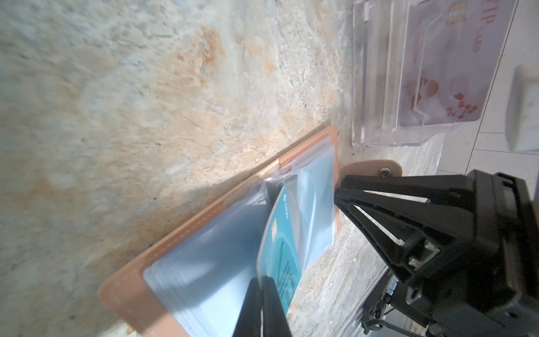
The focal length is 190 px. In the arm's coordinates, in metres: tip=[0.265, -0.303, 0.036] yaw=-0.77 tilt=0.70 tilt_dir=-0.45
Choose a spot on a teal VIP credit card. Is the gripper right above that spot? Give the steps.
Teal VIP credit card: pixel (279, 242)
Going straight down, the gripper lands at: (238, 260)
Gap right in the image ≈ 0.021 m
Gap up in the image ≈ 0.009 m
Image right, in the arm's axes = (cos(yaw), sin(yaw)) = (cos(-0.77), sin(-0.77)) = (0.718, -0.696)
Image up, in the arm's axes = (-sin(yaw), cos(yaw)) = (0.696, 0.718)
Move = gap right × image right + gap up × image up = 0.021 × (0.718, -0.696) + 0.009 × (0.696, 0.718) = (0.021, -0.008) m
Goal = tip + move = (0.265, -0.303) + (0.021, -0.008) = (0.286, -0.311) m
Distance to move = √(0.021² + (-0.008)²) = 0.022 m
Lined up (within 0.02 m)? 0.022 ≥ 0.02, so no
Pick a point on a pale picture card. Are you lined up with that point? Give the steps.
Pale picture card: pixel (466, 72)
Going straight down, the gripper lands at: (238, 260)
Gap right in the image ≈ 0.172 m
Gap up in the image ≈ 0.107 m
Image right, in the arm's axes = (cos(yaw), sin(yaw)) = (cos(-0.77), sin(-0.77)) = (0.718, -0.696)
Image up, in the arm's axes = (-sin(yaw), cos(yaw)) = (0.696, 0.718)
Move = gap right × image right + gap up × image up = 0.172 × (0.718, -0.696) + 0.107 × (0.696, 0.718) = (0.198, -0.043) m
Goal = tip + move = (0.265, -0.303) + (0.198, -0.043) = (0.463, -0.346) m
Distance to move = √(0.198² + (-0.043)²) = 0.203 m
Lined up (within 0.02 m)? 0.203 ≥ 0.02, so no
